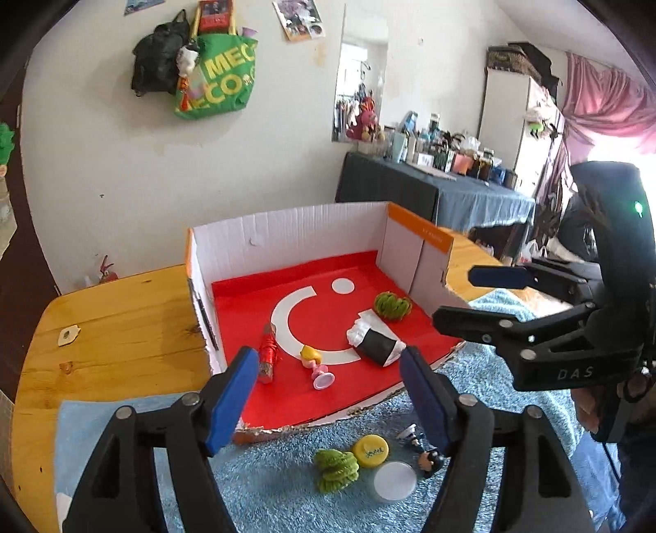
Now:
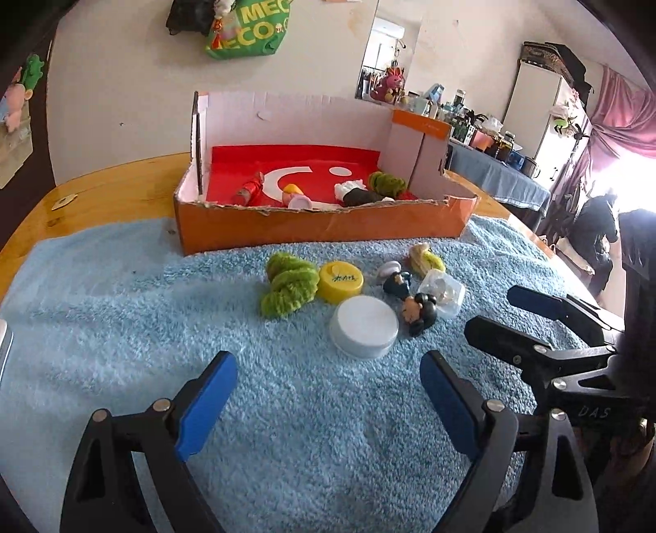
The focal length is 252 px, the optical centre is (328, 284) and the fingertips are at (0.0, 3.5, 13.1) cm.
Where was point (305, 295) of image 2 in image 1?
[349, 477]
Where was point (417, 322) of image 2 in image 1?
[429, 471]
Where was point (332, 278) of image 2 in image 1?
[365, 455]
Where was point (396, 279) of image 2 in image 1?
[413, 442]
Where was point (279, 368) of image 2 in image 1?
[341, 524]
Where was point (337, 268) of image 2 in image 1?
[368, 445]
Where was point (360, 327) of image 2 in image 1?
[391, 490]
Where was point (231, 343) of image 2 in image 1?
[304, 515]
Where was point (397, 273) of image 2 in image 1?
[413, 439]
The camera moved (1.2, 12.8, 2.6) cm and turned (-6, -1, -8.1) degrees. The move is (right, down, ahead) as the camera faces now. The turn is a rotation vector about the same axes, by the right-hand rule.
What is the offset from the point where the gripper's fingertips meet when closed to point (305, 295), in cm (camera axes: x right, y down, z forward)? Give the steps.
Same point in image 1: (349, 477)
Lens distortion: too large to triangulate
Depth ~ 13.8 cm
Right of the camera = (x - centre x) * depth / focal length = (305 - 328) * 13.8 / 252 = -1.3 cm
Down from the camera = (y - centre y) * depth / focal length = (295 - 284) * 13.8 / 252 = 0.6 cm
Offset = (right, down, depth) - fingertips = (-1.3, 0.6, 13.8) - (0.0, 3.5, 13.1) = (-1.3, -2.9, 0.7) cm
Between the fingers? no
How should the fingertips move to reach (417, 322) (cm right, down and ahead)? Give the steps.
Same point in image 1: (429, 471)
Lens distortion: too large to triangulate
Depth ~ 14.1 cm
Right of the camera ~ 5.2 cm
Down from the camera ~ 2.2 cm
Offset = (right, down, depth) - fingertips = (5.2, 2.2, 14.1) - (0.0, 3.5, 13.1) = (5.2, -1.3, 1.0) cm
Between the fingers? no
